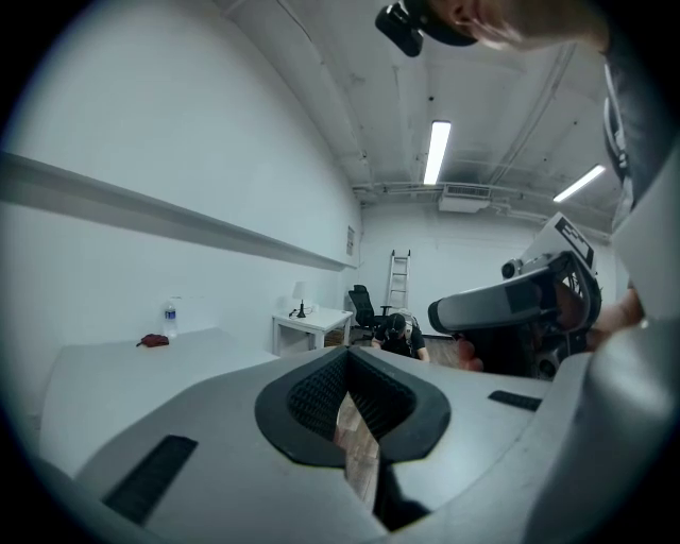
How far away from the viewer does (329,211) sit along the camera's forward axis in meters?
2.16

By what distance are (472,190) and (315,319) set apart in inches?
134.85

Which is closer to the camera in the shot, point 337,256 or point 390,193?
point 337,256

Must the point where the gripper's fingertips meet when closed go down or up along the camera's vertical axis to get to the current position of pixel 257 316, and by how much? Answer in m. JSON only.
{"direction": "down", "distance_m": 0.346}

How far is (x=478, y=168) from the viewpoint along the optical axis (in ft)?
6.90

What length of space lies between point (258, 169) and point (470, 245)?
13.109 ft

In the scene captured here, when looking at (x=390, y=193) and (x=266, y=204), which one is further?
(x=390, y=193)

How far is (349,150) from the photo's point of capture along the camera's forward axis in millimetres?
2065

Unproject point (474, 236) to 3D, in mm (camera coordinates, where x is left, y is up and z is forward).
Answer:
(-2972, 759, 2962)

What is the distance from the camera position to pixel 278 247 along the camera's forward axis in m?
1.48

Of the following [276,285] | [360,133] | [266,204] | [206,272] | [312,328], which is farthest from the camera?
[360,133]

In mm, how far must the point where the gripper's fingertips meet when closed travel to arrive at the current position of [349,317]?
1787

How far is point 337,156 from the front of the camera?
7.238 feet

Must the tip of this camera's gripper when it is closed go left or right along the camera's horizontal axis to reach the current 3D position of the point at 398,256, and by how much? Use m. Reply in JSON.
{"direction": "right", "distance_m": 1.229}

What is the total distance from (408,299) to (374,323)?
113.2 centimetres

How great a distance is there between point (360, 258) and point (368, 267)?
270 mm

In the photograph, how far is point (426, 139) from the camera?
174.5 centimetres

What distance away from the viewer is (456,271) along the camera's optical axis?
3050 millimetres

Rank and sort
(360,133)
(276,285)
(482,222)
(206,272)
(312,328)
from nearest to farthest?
(206,272)
(312,328)
(276,285)
(360,133)
(482,222)

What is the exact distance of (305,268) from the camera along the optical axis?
1.94 meters

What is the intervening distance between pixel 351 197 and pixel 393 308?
8.067 feet

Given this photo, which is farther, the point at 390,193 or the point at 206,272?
the point at 390,193

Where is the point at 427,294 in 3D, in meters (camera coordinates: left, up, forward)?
(-1.839, -0.533, 3.185)

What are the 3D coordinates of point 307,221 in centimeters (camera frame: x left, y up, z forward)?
(36.9, 52.3, 165.8)

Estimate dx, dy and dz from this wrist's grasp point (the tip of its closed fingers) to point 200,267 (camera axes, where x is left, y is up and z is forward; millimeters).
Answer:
(885, 71, 693)

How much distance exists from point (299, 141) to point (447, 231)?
336.9 cm

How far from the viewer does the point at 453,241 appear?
10.212ft
